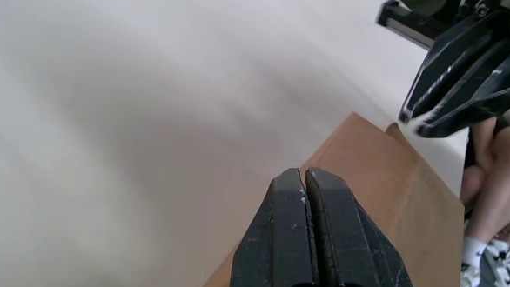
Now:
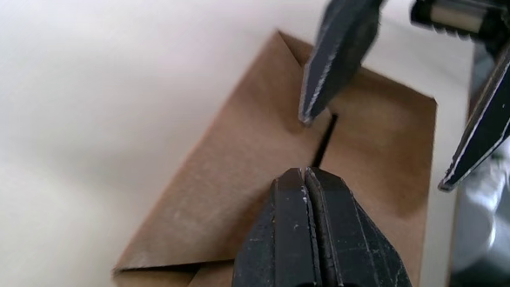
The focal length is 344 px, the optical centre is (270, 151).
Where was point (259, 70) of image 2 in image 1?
[344, 136]
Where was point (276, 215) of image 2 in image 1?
on the gripper
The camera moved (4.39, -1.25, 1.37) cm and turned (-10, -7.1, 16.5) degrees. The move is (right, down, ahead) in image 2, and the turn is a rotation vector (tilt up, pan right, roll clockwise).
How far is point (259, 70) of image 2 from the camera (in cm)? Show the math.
Match in image 1: (344, 136)
Lens distortion: small
Corrected for the turn = (344, 136) rotated by (10, 7.1, -16.5) degrees = (376, 46)
Disparity in x = 376 - 259 = 117 px
Pixels from centre = 376 - 270 = 106 px
Depth = (focal length * move right - pixels from centre * move ahead) / disparity = (344 * 4.39 - 106 * 1.37) / 117 = (1510.16 - 145.22) / 117 = 1364.94 / 117 = 11.7 cm
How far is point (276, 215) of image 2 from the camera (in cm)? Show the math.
Match in image 1: it moves with the camera, so can't triangulate
Depth by eye ≈ 7.1 cm
